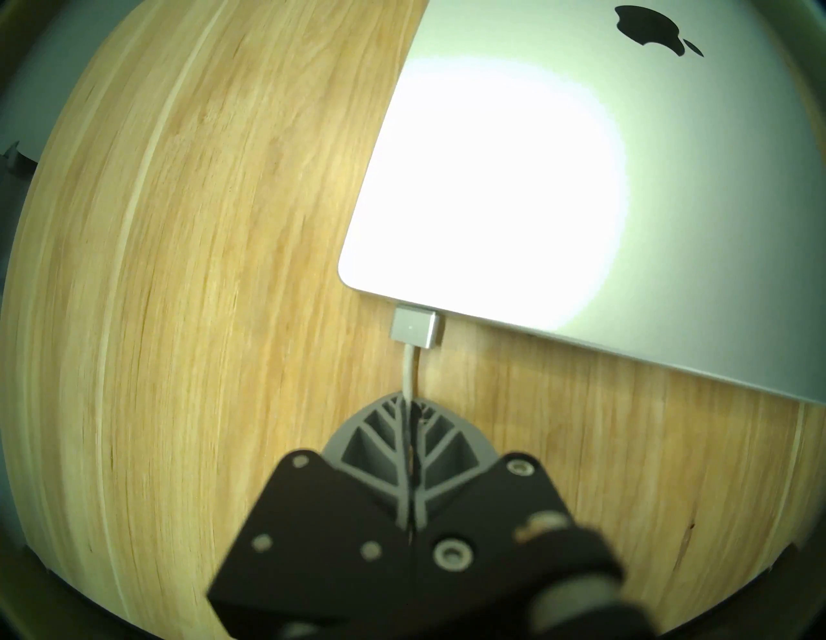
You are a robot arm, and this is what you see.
In the real world, how wide is the flat silver connector located at column 414, row 327? In millimetres, please. Reply in plain English. -> The estimated width of the flat silver connector located at column 414, row 327 is 17 mm.
how far apart the silver MacBook located at column 559, row 201 and the flat silver connector located at column 414, row 327
In millimetres, please. Reply in plain English. -> The segment joining the silver MacBook located at column 559, row 201 and the flat silver connector located at column 414, row 327 has a length of 67 mm.
